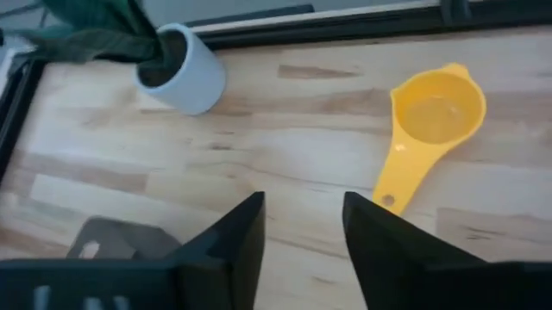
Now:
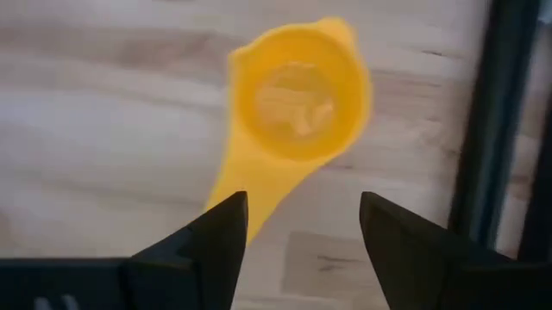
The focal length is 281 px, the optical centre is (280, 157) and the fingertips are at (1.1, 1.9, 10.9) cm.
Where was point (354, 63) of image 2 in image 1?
[471, 84]
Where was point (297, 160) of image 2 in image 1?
[436, 143]
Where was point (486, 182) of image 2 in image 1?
out of view
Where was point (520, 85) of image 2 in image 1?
out of view
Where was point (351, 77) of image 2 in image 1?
[471, 93]
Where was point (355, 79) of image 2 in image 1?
[475, 94]
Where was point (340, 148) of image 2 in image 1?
[466, 134]
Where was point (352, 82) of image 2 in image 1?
[472, 96]
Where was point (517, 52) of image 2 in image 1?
out of view
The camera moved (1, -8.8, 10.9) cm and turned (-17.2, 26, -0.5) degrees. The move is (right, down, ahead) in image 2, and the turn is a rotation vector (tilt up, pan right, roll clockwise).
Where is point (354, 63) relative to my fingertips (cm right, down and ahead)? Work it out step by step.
Match in image 1: (471, 84)
Lens distortion: small
Without the rotation = (471, 84) rotated by (17.2, -26, 0.5) degrees = (332, 7)
Parallax in y = 7 − 63 = -56 px
Pixels from centre = 7 − 157 = -150 px
Depth = (focal length × move down − pixels from centre × move ahead) ÷ parallax = (281 × (-8.8) − (-150) × 10.9) ÷ (-56) = (-2472.8 − (-1635)) ÷ (-56) = -837.8 ÷ (-56) = 15.0 cm
Right of the camera = (x − centre x) × depth ÷ focal length = (354 − 280) × 15.0 ÷ 281 = 4.0 cm
Down from the camera = (y − centre y) × depth ÷ focal length = (63 − 157) × 15.0 ÷ 281 = -5.0 cm
From the fingertips = (right, down, depth) − fingertips = (4.0, -5.0, 15.0) − (1.1, 1.9, 10.9) = (2.9, -6.9, 4.1) cm
Between the fingers? no
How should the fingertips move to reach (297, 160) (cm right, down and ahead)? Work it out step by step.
Match in image 1: (436, 143)
Lens distortion: small
Without the rotation = (436, 143) rotated by (17.2, -26, 0.5) degrees = (299, 62)
Parallax in y = 62 − 160 = -98 px
Pixels from centre = 62 − 157 = -95 px
Depth = (focal length × move down − pixels from centre × move ahead) ÷ parallax = (281 × (-8.8) − (-95) × 10.9) ÷ (-98) = (-2472.8 − (-1035.5)) ÷ (-98) = -1437.3 ÷ (-98) = 14.7 cm
Right of the camera = (x − centre x) × depth ÷ focal length = (297 − 280) × 14.7 ÷ 281 = 0.9 cm
Down from the camera = (y − centre y) × depth ÷ focal length = (160 − 157) × 14.7 ÷ 281 = 0.2 cm
From the fingertips = (right, down, depth) − fingertips = (0.9, 0.2, 14.7) − (1.1, 1.9, 10.9) = (-0.2, -1.7, 3.8) cm
Between the fingers? no
